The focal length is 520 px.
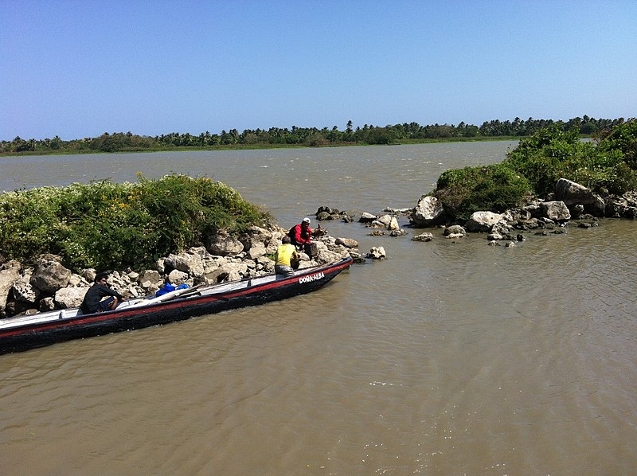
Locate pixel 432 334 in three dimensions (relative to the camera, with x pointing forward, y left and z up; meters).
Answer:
(9.63, -2.10, -1.78)

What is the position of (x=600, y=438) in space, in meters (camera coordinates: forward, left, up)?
(6.39, -3.45, -2.44)

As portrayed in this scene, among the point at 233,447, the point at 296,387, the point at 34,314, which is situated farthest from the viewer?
the point at 34,314

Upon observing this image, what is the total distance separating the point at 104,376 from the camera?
27.6 feet

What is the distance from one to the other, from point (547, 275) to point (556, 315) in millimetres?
3135

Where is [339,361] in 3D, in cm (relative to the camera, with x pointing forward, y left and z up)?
(865, -35, -204)

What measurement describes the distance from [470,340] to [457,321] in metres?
0.98

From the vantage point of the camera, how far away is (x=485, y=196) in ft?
66.7

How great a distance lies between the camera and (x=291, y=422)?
273 inches

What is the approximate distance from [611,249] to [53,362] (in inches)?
605

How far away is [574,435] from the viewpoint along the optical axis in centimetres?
647

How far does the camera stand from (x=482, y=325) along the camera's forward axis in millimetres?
9992

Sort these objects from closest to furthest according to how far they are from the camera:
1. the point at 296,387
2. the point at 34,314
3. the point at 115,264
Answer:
the point at 296,387, the point at 34,314, the point at 115,264

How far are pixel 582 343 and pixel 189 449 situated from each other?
6.73m

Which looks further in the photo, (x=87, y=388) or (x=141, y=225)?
(x=141, y=225)

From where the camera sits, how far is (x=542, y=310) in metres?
10.8

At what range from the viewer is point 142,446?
6.50m

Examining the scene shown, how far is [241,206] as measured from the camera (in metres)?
14.6

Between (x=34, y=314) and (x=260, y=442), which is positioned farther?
(x=34, y=314)

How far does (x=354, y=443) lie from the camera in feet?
21.1

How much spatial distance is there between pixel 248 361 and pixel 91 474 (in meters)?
3.16

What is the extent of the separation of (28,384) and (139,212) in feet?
17.8

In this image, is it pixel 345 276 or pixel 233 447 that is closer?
pixel 233 447
